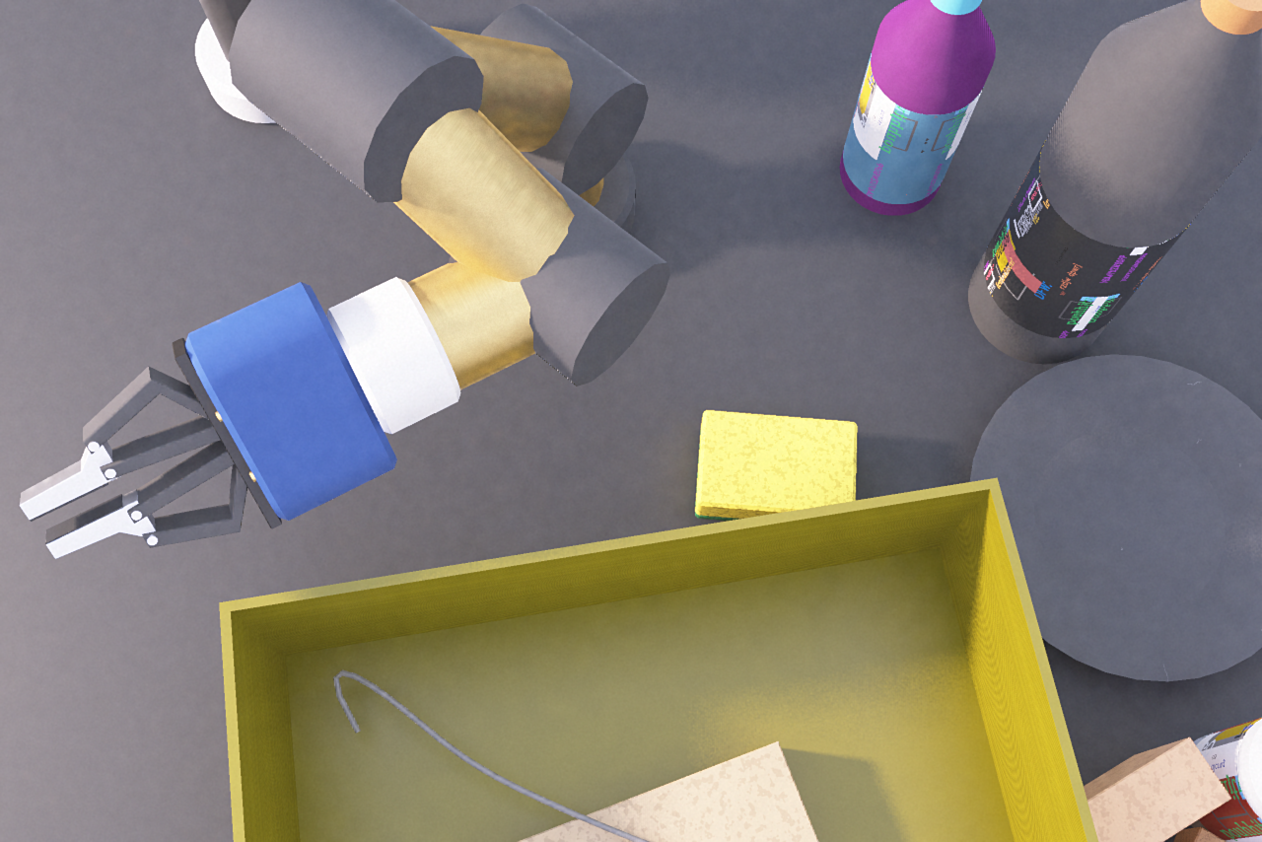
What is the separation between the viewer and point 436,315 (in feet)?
2.039

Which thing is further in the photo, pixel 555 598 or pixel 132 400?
pixel 555 598

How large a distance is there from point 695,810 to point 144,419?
0.411m

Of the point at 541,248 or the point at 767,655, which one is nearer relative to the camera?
the point at 541,248

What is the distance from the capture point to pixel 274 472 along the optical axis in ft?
2.029

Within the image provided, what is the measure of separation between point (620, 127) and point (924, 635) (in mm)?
342

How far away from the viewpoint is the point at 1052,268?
29.07 inches

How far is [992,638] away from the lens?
719mm

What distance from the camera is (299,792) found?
741 millimetres

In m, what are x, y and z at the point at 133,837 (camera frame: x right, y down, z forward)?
(-0.275, 0.231, 0.735)

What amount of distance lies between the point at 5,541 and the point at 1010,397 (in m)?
0.612

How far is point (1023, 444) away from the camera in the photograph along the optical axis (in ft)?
2.654

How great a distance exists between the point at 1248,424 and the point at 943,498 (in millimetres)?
249

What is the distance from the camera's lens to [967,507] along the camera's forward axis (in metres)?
0.712

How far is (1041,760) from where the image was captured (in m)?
0.670

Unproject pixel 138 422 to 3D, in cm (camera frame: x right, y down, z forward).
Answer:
(-30.5, 0.1, 82.1)
